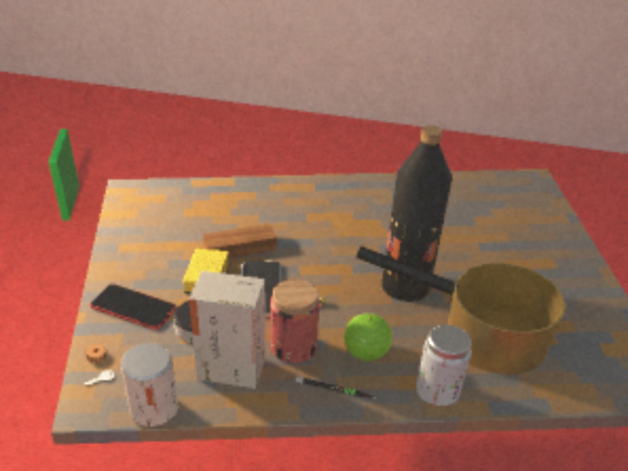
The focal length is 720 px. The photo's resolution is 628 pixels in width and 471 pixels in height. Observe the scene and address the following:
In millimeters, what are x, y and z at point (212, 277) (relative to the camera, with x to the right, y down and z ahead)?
(-151, 64, 1058)

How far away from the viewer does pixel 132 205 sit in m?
1.507

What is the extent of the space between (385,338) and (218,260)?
0.359m

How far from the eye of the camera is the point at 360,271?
4.457 ft

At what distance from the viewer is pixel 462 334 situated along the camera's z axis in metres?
1.060

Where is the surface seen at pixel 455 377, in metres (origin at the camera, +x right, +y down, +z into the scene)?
(0.207, 0.209, 1.056)

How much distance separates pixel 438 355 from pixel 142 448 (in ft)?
4.456

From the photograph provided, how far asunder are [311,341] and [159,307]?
0.290 m

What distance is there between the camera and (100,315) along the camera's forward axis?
122.8 cm

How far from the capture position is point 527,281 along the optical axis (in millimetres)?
1238

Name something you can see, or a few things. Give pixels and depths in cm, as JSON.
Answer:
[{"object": "jar", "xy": [294, 322], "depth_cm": 109.6}, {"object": "pot", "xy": [495, 305], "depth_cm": 128.6}, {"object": "box", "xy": [229, 328], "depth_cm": 103.9}]

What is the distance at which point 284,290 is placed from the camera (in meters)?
1.117

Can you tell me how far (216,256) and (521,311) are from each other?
1.799ft

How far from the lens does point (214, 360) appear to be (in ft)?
3.557

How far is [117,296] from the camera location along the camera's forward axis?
1259 mm
